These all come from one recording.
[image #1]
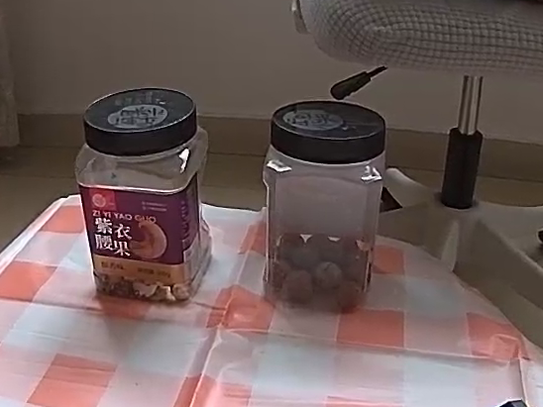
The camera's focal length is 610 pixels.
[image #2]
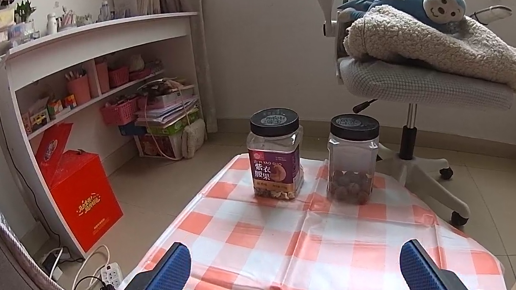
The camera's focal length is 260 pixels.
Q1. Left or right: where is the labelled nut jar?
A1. right

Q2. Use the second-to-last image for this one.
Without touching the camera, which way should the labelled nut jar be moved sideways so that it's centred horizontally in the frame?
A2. right

